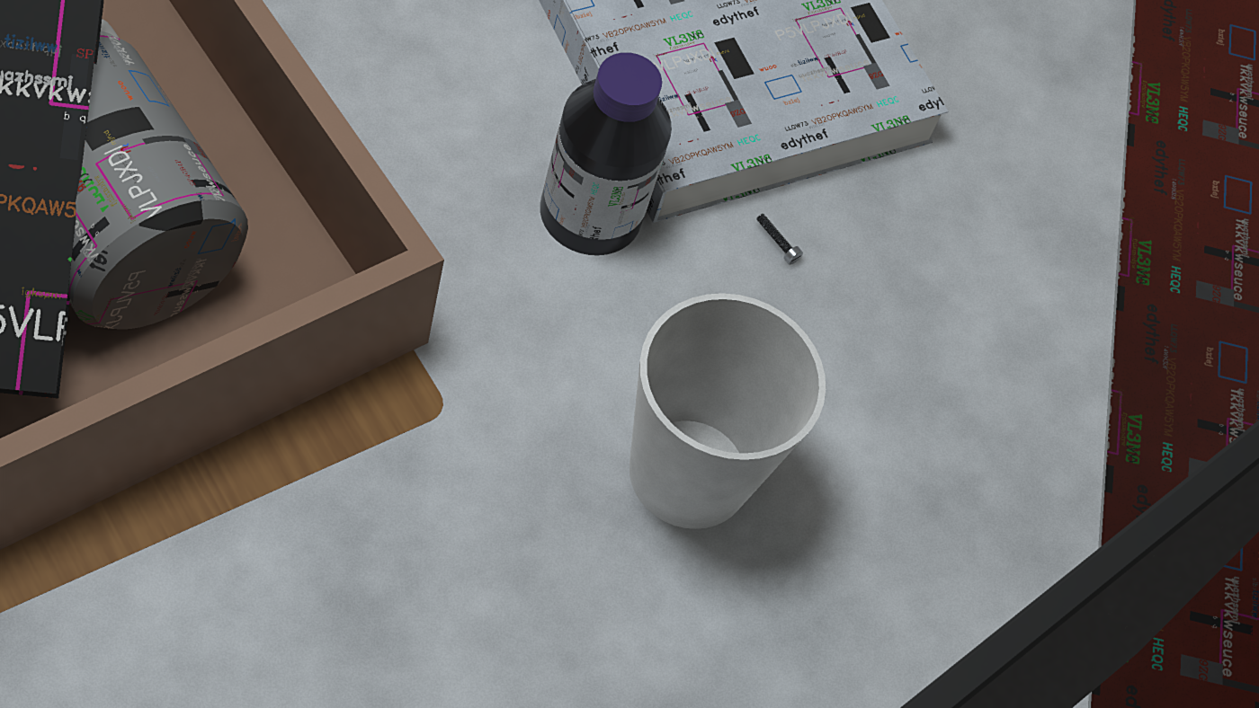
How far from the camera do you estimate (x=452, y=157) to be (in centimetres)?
109.2

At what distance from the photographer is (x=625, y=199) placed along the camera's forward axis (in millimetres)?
1037

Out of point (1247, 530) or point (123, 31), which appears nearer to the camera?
point (1247, 530)

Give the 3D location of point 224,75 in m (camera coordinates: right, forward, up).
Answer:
(-0.202, 1.083, 0.139)

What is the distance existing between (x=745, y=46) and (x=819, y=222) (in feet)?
0.328

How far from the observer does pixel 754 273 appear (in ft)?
3.574

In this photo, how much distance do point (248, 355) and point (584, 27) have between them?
0.281 meters

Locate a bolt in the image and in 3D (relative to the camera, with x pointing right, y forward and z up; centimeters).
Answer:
(781, 240), at (7.6, 109.5, 5.7)

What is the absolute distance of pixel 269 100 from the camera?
1.042 m

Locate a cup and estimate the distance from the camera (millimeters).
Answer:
(720, 402), 1021 millimeters

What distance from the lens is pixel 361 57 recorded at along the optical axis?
3.652 feet

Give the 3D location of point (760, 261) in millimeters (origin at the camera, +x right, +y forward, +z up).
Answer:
(66, 1094, 46)

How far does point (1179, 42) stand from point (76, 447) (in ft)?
5.321

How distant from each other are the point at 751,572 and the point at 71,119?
36.7cm

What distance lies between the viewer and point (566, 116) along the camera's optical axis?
101.9cm

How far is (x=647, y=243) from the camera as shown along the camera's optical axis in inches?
42.79

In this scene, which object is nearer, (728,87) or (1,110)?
(1,110)

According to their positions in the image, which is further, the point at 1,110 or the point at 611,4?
the point at 611,4

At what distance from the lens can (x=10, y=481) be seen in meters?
0.901
